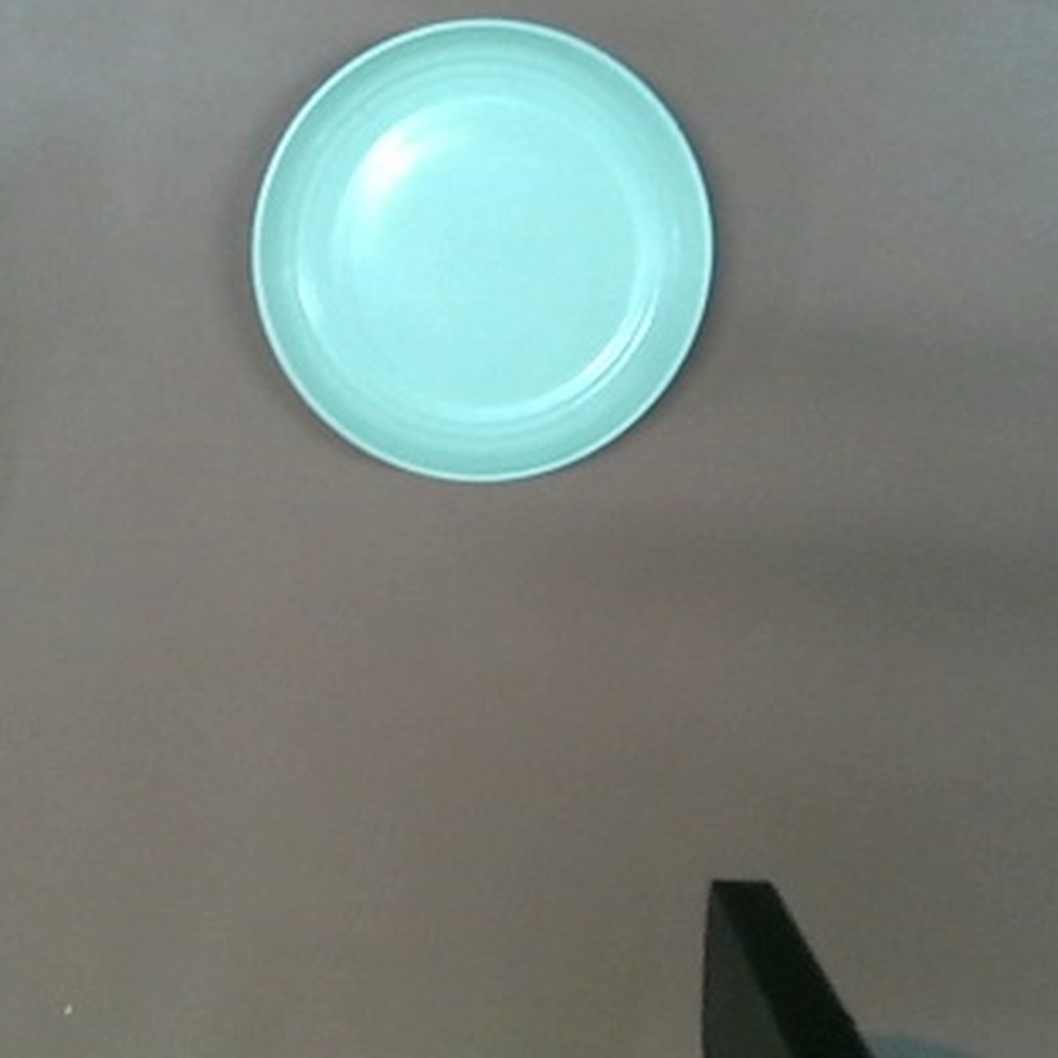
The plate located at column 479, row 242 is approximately 20cm in width.
